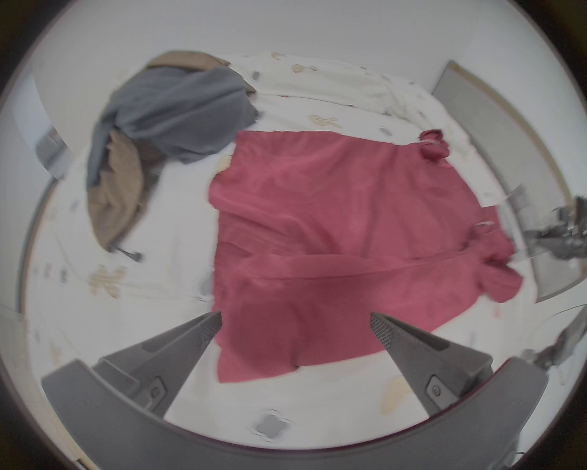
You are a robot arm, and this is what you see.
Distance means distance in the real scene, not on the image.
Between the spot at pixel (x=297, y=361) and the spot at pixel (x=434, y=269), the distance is 22 centimetres.
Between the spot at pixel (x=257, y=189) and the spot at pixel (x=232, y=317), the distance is 15 centimetres.
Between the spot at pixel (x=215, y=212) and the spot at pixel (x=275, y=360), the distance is 18 centimetres.
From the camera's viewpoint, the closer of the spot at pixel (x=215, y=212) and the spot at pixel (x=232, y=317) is the spot at pixel (x=232, y=317).
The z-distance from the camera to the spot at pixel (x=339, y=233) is 19 centimetres.
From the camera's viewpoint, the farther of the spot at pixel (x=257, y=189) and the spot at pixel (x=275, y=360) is the spot at pixel (x=257, y=189).
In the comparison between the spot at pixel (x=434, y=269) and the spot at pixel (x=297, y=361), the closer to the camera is the spot at pixel (x=297, y=361).
